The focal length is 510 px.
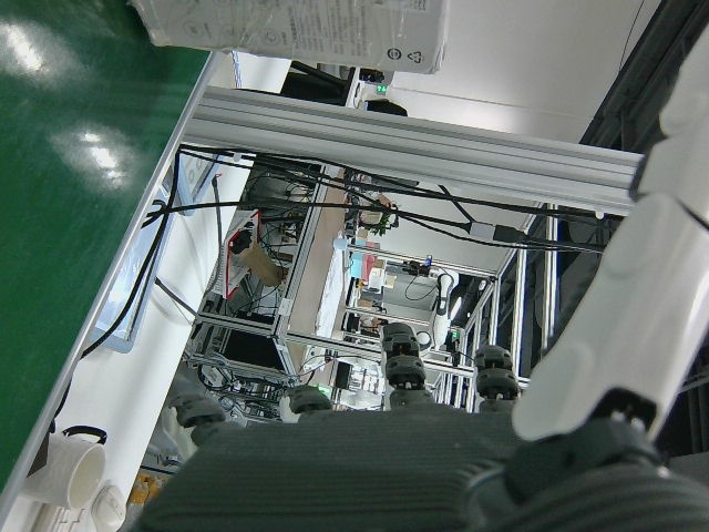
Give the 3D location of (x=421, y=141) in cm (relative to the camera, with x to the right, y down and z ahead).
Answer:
(6.6, -13.0, 52.0)

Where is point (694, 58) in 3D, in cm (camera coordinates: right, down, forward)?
(10.9, -6.8, 16.5)

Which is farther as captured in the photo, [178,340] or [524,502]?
[178,340]

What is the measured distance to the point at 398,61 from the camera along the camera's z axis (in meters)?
0.301

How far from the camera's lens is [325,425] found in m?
0.122

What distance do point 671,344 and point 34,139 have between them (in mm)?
259

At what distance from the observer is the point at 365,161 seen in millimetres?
528

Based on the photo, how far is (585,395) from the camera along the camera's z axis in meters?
0.102

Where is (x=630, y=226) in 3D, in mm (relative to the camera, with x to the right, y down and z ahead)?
(76, -12, 143)

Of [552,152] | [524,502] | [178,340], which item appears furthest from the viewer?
[178,340]

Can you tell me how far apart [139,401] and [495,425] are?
999 mm

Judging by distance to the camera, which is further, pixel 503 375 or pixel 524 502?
pixel 503 375

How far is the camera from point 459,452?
0.111 metres

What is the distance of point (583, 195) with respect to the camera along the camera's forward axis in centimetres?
50.4

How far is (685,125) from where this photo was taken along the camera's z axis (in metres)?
0.146

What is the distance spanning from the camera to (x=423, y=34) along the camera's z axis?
11.12 inches

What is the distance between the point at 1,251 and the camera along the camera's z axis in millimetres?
226

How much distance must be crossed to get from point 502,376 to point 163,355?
2.993ft

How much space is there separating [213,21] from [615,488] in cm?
29.7

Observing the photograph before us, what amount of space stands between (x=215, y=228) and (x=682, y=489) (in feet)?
3.957

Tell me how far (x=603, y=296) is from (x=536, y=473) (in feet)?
0.167

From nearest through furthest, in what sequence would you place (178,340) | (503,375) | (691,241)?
(691,241) < (503,375) < (178,340)

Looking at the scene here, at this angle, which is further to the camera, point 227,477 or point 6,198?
point 6,198
